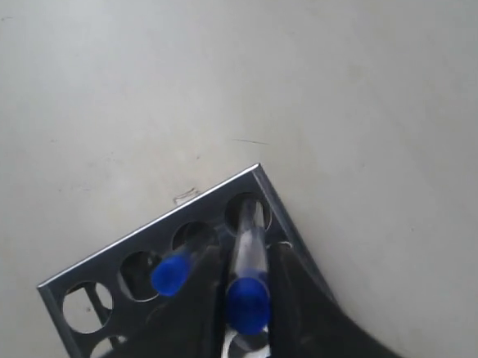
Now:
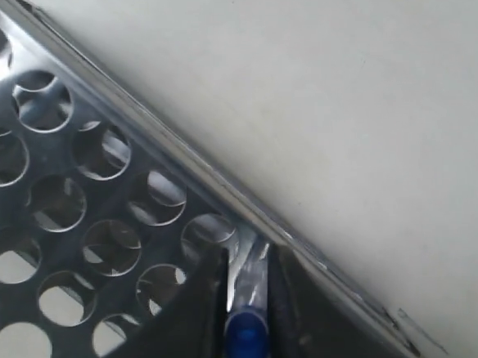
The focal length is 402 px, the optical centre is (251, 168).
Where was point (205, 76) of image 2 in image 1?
[372, 279]
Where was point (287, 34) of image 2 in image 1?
[454, 269]
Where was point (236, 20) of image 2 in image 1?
[414, 242]
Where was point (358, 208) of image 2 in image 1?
out of view
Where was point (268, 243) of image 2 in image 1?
moved
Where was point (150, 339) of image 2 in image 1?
on the gripper
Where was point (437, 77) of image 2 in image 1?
out of view
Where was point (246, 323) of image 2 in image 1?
moved
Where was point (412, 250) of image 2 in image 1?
out of view
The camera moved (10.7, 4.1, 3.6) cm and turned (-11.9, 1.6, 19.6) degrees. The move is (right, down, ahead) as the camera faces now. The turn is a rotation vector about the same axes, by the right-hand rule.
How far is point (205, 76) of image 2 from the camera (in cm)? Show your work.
Same point in image 1: (372, 279)
Lens distortion: small
With the camera's turn undone = (372, 279) rotated by (11.9, -1.6, -19.6) degrees = (373, 151)
Disparity in x = 373 - 205 = 168 px
Pixels from centre = 373 - 251 = 122 px
Depth = (focal length * move right - pixels from centre * move ahead) / disparity = (402 * 10.7 - 122 * 3.6) / 168 = (4301.4 - 439.2) / 168 = 3862.2 / 168 = 23.0 cm
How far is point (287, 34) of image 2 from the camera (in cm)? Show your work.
Same point in image 1: (454, 269)
Lens distortion: small
With the camera's turn undone = (454, 269) rotated by (11.9, -1.6, -19.6) degrees = (445, 115)
Disparity in x = 445 - 287 = 158 px
Pixels from centre = 445 - 251 = 194 px
Depth = (focal length * move right - pixels from centre * move ahead) / disparity = (402 * 10.7 - 194 * 3.6) / 158 = (4301.4 - 698.4) / 158 = 3603 / 158 = 22.8 cm
